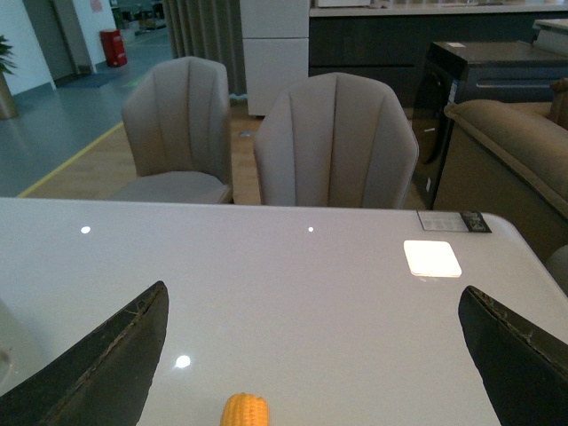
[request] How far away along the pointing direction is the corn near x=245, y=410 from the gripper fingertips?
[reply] 13.9 cm
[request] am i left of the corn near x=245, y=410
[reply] No
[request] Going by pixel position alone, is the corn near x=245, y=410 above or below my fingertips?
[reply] Below
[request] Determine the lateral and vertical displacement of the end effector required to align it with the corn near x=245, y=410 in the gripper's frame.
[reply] 4.9 cm left; 28.6 cm down
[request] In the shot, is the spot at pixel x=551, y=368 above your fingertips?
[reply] No
